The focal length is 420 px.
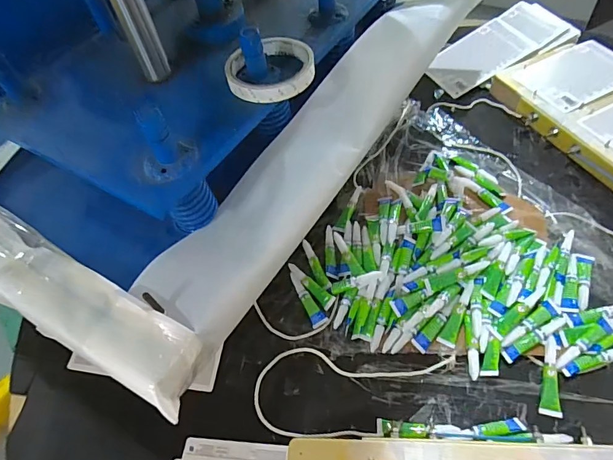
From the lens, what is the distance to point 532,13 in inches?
30.22

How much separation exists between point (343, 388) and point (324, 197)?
214 millimetres

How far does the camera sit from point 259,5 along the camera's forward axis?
0.531 m

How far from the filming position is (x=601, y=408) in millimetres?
442

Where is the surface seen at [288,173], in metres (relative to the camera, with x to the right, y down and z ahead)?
(-0.018, -0.058, 0.430)

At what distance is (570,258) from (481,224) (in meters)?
0.112

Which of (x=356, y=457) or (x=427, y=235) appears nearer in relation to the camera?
(x=356, y=457)

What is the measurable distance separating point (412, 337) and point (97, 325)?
0.330 meters

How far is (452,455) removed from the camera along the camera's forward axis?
395 millimetres

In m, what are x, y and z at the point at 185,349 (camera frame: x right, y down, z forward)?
(-0.101, 0.099, 0.346)

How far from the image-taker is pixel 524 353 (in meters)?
0.461

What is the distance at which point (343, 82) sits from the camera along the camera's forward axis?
467 millimetres

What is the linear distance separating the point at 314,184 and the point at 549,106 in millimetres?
440

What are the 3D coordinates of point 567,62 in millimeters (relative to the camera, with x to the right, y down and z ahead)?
(423, -272, 683)

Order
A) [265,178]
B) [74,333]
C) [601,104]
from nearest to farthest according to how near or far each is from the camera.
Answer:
[74,333], [265,178], [601,104]

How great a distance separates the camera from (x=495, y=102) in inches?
27.78

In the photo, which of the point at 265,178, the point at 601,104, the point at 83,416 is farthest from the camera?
the point at 601,104

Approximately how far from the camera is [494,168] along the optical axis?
62.9 cm

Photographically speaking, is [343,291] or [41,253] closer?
[41,253]

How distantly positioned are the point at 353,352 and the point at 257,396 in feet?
0.394

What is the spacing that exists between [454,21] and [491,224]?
1.007 feet

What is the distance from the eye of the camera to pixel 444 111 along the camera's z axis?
709 millimetres

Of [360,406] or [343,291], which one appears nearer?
[360,406]
